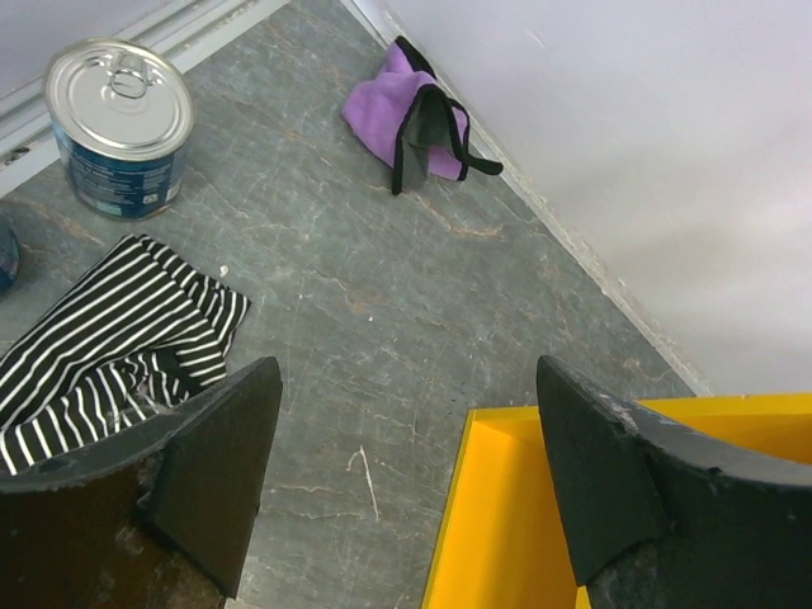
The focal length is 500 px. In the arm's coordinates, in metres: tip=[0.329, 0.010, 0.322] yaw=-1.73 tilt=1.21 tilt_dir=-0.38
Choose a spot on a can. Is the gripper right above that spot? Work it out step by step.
Can: at (119, 102)
Going straight down, the gripper lands at: (219, 416)
Error right in the image ≈ -0.098 m
Error up in the image ≈ 0.191 m
Image right, in the arm's axes = (cos(yaw), sin(yaw)) = (cos(-1.73), sin(-1.73)) = (-0.159, -0.987)
Image up, in the arm's axes = (-sin(yaw), cos(yaw)) = (0.987, -0.159)
Move = error right · image right + error up · image up = -0.098 · (-0.159, -0.987) + 0.191 · (0.987, -0.159) = (0.204, 0.066) m
Target = tip + move = (0.329, 0.010) + (0.204, 0.066) = (0.533, 0.076) m
Length of the move = √(0.204² + 0.066²) = 0.214 m
Lined up (within 0.02 m)? 0.214 ≥ 0.02, so no
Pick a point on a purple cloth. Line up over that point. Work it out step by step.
Purple cloth: at (401, 114)
Going straight down, the gripper lands at: (219, 416)
Error right in the image ≈ 0.128 m
Error up in the image ≈ 0.284 m
Image right, in the arm's axes = (cos(yaw), sin(yaw)) = (cos(-1.73), sin(-1.73)) = (-0.159, -0.987)
Image up, in the arm's axes = (-sin(yaw), cos(yaw)) = (0.987, -0.159)
Move = error right · image right + error up · image up = 0.128 · (-0.159, -0.987) + 0.284 · (0.987, -0.159) = (0.260, -0.171) m
Target = tip + move = (0.329, 0.010) + (0.260, -0.171) = (0.589, -0.161) m
Length of the move = √(0.260² + (-0.171)²) = 0.311 m
Lined up already (within 0.02 m)? 0.311 ≥ 0.02, so no
